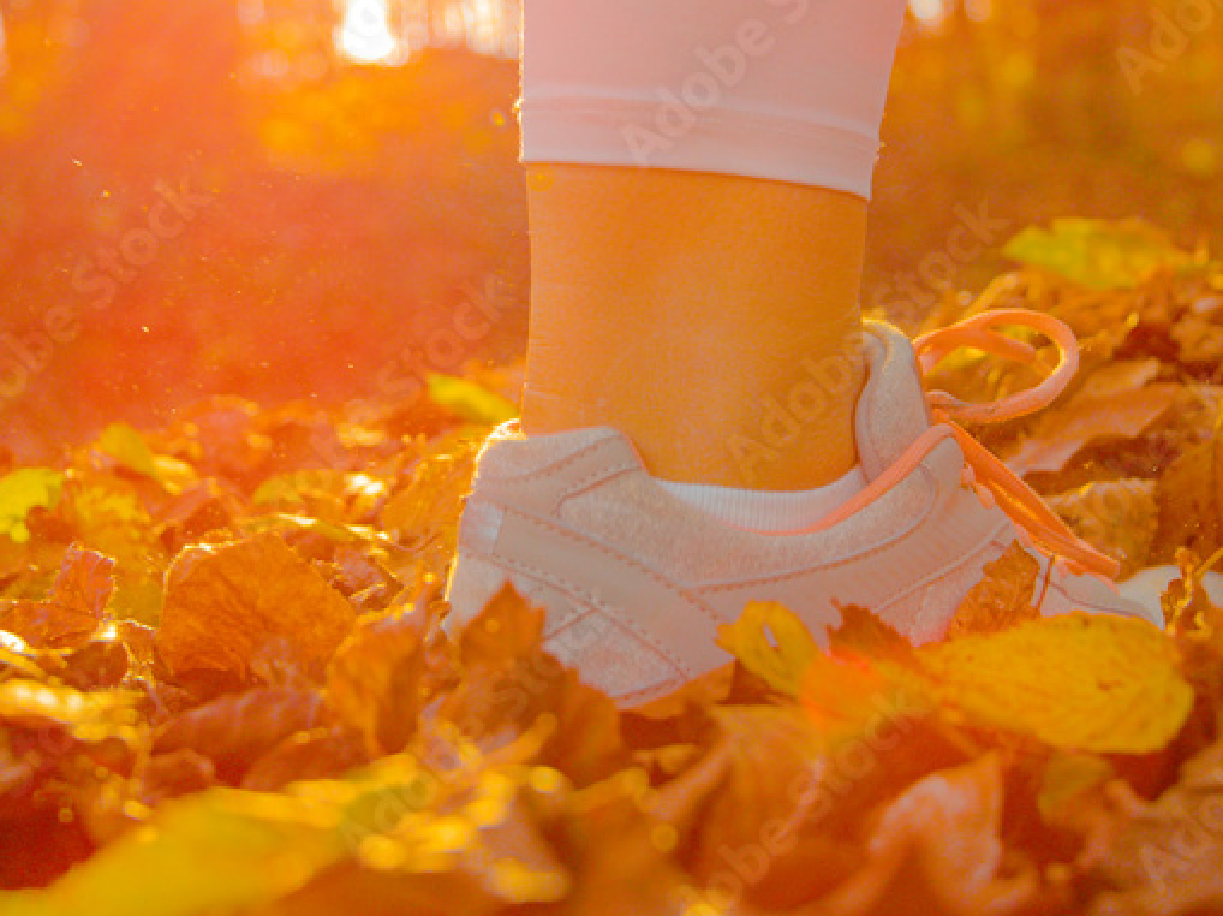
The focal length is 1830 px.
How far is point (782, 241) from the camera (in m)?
0.64
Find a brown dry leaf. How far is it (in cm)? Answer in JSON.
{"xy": [938, 859], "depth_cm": 46.0}
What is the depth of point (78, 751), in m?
0.52
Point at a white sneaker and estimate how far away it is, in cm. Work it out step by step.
Location: (707, 570)
Endpoints: (448, 585), (1168, 570)
Size in the image = √((1168 - 448)² + (585 - 570)²) = 720 px
Actual size ≈ 24.8 cm
Depth = focal length × actual size / size in the image = 1830 × 24.8 / 720 = 63.0 cm
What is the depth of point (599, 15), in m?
0.62
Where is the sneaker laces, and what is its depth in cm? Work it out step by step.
Location: (993, 412)
Endpoints: (962, 320), (1056, 563)
Size in the image = √((1056 - 962)² + (563 - 320)²) = 261 px
Actual size ≈ 10.5 cm
Depth = focal length × actual size / size in the image = 1830 × 10.5 / 261 = 73.6 cm
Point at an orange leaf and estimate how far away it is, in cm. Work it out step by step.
Location: (1065, 683)
Endpoints: (919, 669), (1195, 693)
Size in the image = √((1195 - 919)² + (693 - 669)²) = 277 px
Actual size ≈ 7.8 cm
Depth = focal length × actual size / size in the image = 1830 × 7.8 / 277 = 51.5 cm
